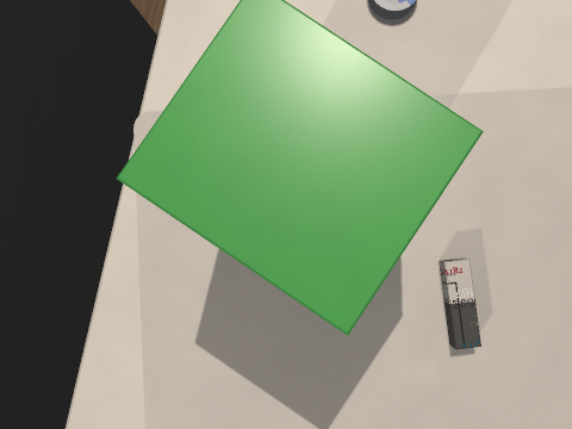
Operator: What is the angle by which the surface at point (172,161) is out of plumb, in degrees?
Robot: 90°
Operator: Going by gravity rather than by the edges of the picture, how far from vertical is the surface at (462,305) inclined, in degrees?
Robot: 90°
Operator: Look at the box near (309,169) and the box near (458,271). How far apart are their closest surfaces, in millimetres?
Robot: 44 mm
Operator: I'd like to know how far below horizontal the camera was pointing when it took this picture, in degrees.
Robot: 85°
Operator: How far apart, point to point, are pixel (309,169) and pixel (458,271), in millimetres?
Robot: 196 mm
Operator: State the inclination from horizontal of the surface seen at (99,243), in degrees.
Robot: 90°
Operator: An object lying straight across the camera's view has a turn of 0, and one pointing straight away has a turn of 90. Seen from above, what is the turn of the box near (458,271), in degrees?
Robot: 83°
